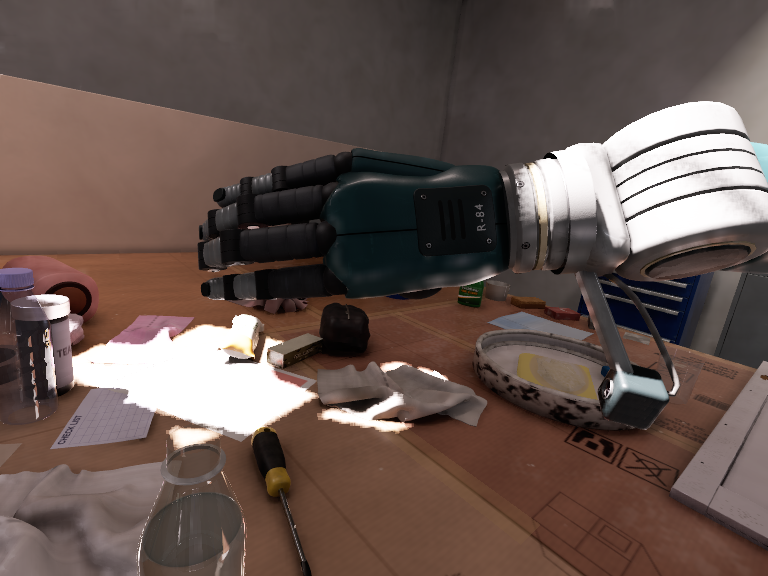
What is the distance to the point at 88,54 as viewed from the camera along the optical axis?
7.795 ft

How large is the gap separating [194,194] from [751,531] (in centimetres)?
186.3

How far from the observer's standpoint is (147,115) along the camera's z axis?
1.494 m

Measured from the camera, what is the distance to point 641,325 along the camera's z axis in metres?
2.781

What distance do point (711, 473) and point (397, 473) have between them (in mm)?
463

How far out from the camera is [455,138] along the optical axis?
4.405 metres

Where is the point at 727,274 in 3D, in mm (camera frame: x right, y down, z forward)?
(2415, -95, 2769)

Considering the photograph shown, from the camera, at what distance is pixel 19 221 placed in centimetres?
133.5

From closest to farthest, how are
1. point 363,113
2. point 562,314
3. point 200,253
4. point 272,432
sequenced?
point 200,253 < point 272,432 < point 562,314 < point 363,113

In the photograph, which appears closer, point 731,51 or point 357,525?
point 357,525

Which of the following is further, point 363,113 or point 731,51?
point 363,113

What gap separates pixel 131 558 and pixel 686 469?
2.313 ft

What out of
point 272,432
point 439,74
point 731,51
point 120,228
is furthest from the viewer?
point 439,74

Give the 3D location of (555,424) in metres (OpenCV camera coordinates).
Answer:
(0.299, 0.238, 0.686)

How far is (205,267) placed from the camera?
0.214 metres

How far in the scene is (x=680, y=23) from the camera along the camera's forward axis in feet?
9.367

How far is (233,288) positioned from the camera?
22.2 centimetres

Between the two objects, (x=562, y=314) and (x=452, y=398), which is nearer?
(x=452, y=398)

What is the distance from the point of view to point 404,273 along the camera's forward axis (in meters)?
0.193

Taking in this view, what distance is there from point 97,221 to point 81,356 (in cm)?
98.5

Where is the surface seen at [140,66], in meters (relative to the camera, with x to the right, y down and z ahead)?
(-1.580, -1.437, 2.554)

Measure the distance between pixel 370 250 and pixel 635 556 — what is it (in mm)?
493

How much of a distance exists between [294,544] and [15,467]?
1.134 ft
